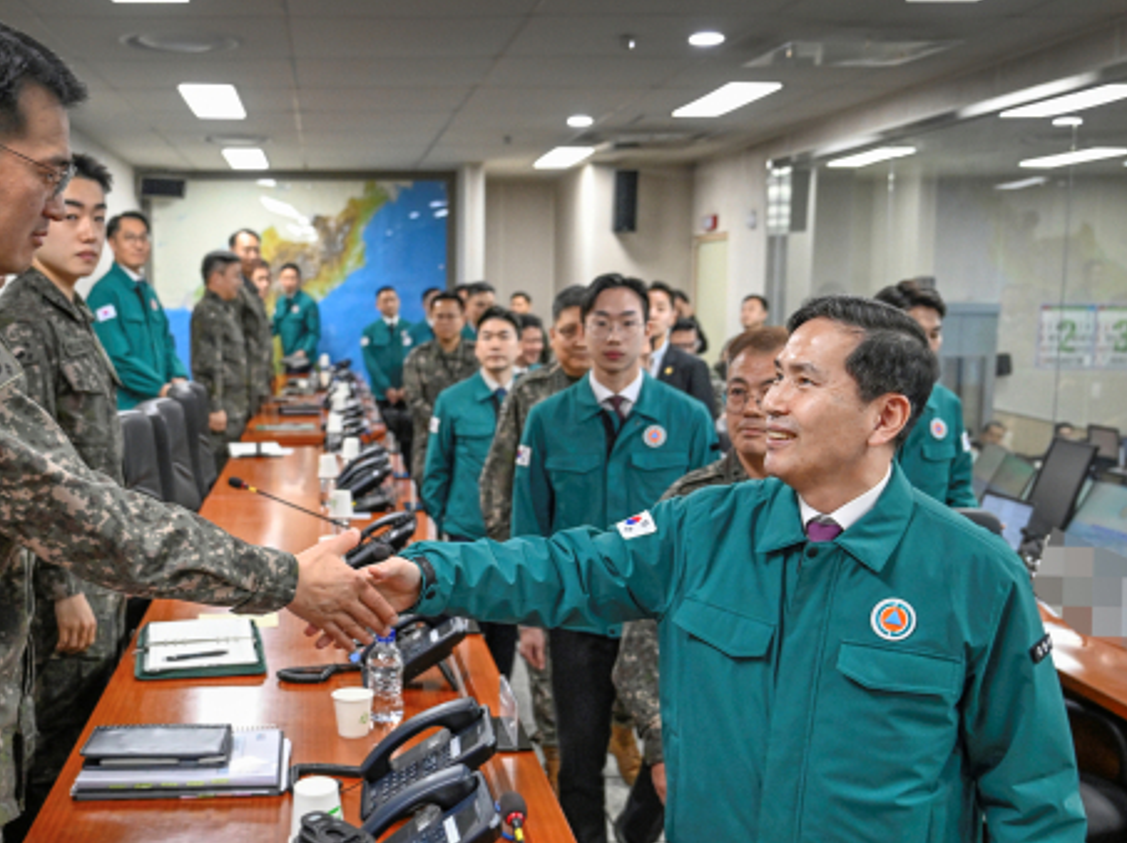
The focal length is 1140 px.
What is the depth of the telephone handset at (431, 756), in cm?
173.7
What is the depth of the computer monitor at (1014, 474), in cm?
544.9
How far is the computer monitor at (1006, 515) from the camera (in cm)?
449.6
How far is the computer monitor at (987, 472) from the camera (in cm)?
591.4
